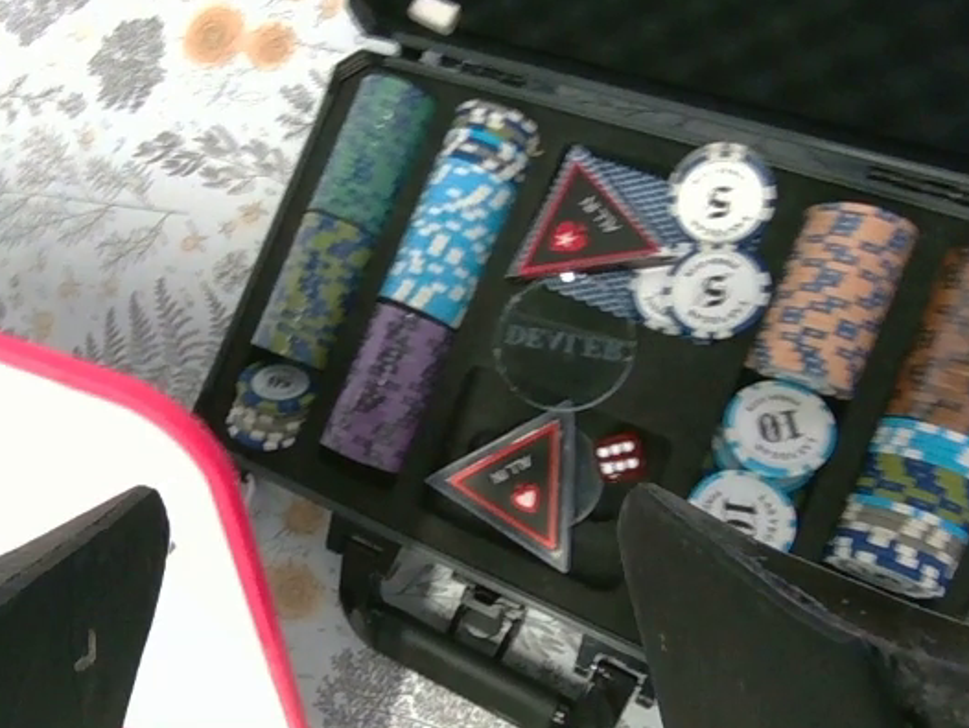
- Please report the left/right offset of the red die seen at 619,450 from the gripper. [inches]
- Laterally, the red die seen at 619,450 lies away from the gripper tips by 3.6 in to the right.
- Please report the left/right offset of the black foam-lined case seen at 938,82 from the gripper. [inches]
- Laterally, the black foam-lined case seen at 938,82 lies away from the gripper tips by 7.9 in to the right.
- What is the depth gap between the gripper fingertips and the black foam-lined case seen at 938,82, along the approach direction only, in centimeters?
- Moving straight along its axis, the tool tip reaches the level of the black foam-lined case seen at 938,82 after 19.5 cm.
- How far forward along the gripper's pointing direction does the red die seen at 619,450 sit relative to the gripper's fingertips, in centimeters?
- The remaining forward travel before the fingers are even with the red die seen at 619,450 is 11.2 cm.
